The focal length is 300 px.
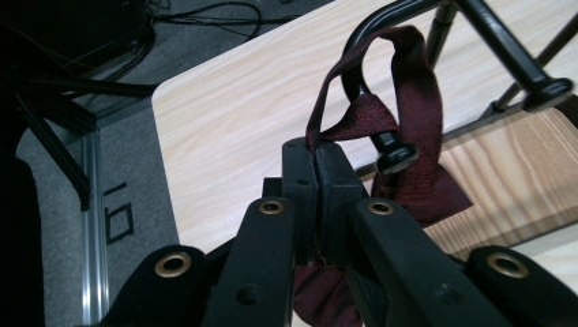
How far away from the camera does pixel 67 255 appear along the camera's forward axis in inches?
42.40

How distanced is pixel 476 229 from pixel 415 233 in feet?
0.691

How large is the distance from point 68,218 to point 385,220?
1.395m

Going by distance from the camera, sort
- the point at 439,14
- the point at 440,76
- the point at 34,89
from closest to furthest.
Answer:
the point at 439,14
the point at 440,76
the point at 34,89

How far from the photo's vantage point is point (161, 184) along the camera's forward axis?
109.6 centimetres

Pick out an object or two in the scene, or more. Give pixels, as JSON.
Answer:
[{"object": "bow", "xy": [430, 190]}, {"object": "strap", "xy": [415, 82]}]

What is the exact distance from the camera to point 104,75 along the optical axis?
54.89 inches

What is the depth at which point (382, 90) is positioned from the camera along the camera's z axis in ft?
1.020

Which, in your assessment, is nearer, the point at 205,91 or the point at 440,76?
the point at 440,76

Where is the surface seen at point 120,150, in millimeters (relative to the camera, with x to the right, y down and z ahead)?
(-691, -54, 1208)

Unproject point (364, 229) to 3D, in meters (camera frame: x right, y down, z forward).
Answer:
(0.018, 0.016, 0.072)

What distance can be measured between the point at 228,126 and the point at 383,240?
0.970 feet

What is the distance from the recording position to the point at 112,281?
0.997m

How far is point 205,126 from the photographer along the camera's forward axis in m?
0.347

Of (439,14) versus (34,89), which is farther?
(34,89)

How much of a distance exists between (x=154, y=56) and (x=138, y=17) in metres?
0.179

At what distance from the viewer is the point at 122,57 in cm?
141.4

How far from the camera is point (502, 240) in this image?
22.9cm
